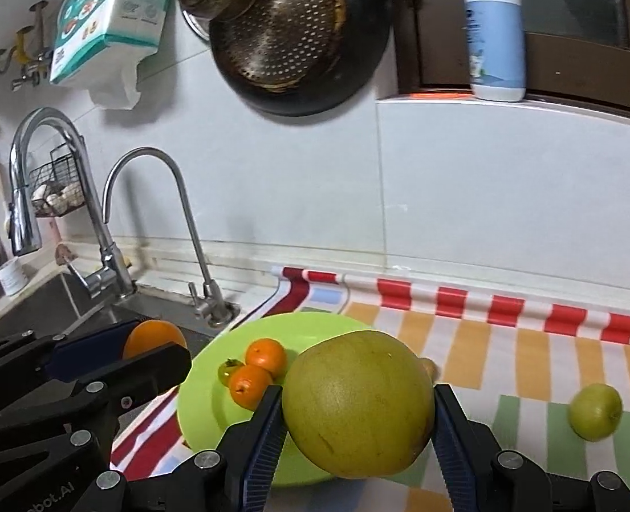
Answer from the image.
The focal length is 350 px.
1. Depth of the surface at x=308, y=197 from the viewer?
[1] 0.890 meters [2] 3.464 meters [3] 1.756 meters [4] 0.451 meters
[4]
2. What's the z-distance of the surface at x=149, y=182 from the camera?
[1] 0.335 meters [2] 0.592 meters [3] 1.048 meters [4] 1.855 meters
[2]
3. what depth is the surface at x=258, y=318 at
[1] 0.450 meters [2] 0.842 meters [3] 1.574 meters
[1]
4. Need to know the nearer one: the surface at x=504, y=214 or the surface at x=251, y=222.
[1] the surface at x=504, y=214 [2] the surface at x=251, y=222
[1]
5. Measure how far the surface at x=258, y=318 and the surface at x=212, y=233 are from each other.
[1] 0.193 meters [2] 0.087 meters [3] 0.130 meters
[1]
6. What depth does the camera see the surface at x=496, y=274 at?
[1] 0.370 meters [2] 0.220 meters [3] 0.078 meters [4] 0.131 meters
[1]
